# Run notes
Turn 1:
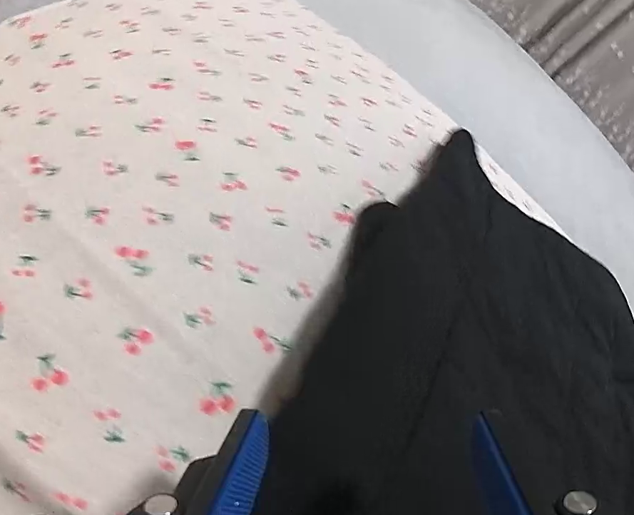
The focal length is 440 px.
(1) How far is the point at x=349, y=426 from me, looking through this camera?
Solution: 7 inches
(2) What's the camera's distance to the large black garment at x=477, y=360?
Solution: 9 inches
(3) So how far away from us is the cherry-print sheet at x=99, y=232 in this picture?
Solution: 8 inches
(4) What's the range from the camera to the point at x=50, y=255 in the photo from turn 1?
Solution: 7 inches
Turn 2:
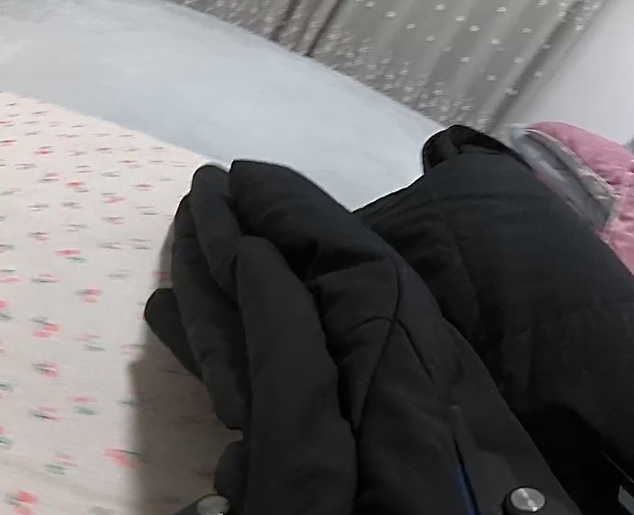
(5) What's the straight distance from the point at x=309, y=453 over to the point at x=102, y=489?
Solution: 5 inches
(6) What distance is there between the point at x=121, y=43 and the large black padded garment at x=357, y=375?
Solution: 30 inches
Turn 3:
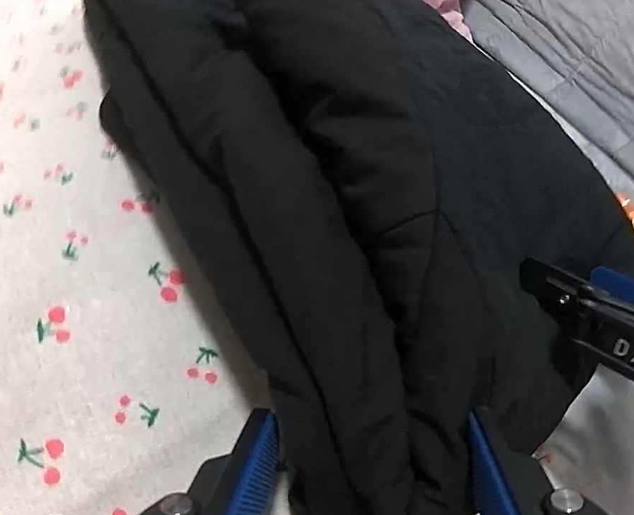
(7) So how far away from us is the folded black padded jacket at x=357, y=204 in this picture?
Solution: 5 inches
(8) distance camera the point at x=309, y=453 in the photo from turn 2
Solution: 4 inches
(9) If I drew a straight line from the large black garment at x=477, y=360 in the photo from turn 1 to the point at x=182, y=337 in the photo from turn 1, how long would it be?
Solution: 6 inches
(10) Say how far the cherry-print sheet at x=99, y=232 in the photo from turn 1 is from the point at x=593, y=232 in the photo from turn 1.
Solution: 24 inches
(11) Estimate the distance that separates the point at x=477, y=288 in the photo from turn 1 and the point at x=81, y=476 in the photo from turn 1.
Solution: 9 inches
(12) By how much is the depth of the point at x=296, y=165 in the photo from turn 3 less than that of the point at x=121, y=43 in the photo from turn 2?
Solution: 20 inches
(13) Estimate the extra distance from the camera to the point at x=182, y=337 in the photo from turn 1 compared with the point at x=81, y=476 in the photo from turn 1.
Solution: 2 inches
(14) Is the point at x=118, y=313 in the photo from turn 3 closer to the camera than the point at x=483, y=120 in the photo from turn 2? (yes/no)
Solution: yes
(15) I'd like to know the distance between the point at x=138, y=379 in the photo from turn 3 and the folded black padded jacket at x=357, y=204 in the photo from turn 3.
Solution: 4 inches
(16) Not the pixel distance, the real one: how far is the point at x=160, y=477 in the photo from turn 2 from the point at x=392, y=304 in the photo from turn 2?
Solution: 6 inches
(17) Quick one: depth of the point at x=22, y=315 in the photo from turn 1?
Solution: 6 inches
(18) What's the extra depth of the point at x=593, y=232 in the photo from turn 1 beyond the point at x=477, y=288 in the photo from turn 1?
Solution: 11 inches
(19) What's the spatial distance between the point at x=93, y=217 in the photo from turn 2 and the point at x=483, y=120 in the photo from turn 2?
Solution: 92 inches
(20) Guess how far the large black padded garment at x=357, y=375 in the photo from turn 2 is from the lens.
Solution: 4 inches
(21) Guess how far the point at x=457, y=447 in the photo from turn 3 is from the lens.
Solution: 4 inches
